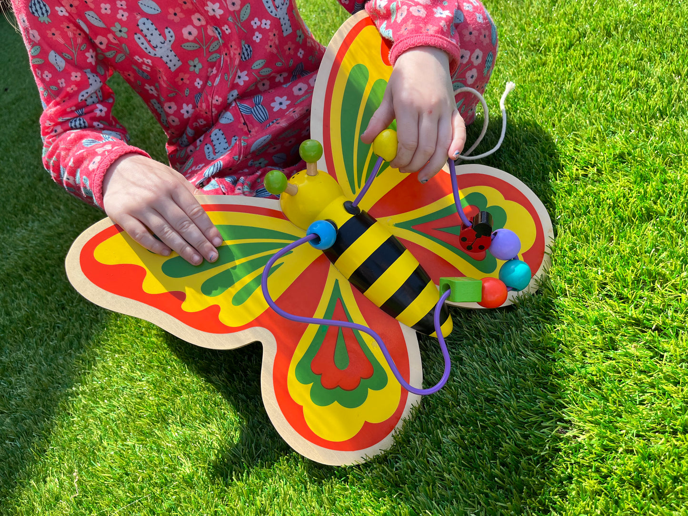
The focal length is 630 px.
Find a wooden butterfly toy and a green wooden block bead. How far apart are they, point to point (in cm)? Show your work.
Wooden butterfly toy: pixel (334, 267), depth ≈ 55.1 cm
Green wooden block bead: pixel (462, 289), depth ≈ 52.4 cm
Offset across the image ≈ 10.7 cm
Depth offset = 55.1 - 52.4 = 2.7 cm
Straight-line distance = sqrt(offset across the image^2 + depth offset^2) = sqrt(10.7^2 + 2.7^2) = 11.0 cm
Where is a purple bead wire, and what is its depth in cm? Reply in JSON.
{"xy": [358, 325], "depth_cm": 51.3}
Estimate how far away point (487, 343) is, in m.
0.540
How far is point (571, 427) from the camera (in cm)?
47.4
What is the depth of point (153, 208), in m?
0.544
